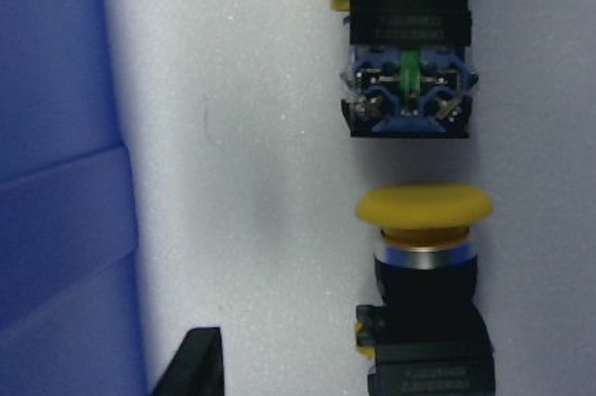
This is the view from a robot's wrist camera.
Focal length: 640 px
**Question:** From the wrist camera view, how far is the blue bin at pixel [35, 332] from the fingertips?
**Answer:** Roughly 3.6 in.

